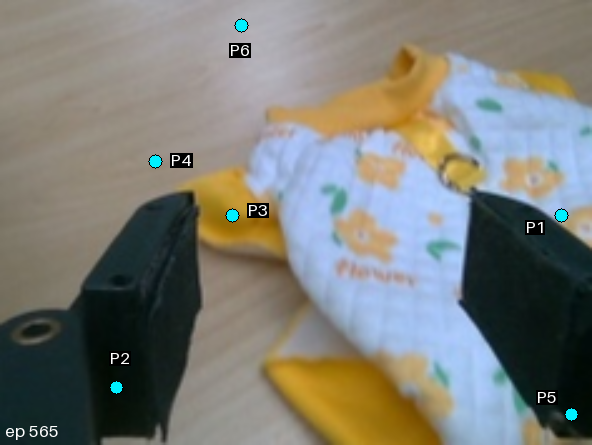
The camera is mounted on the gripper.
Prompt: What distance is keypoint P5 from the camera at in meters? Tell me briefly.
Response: Roughly 0.075 m.

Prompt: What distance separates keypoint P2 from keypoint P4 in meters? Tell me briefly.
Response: Around 0.224 m, point to point.

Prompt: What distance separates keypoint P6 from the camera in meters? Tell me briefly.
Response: That's 0.368 m.

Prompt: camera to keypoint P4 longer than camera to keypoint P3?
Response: Yep

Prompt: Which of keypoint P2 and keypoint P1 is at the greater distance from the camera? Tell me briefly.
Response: My answer is keypoint P1.

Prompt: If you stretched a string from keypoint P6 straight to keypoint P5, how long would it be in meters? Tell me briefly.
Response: That's roughly 0.345 m.

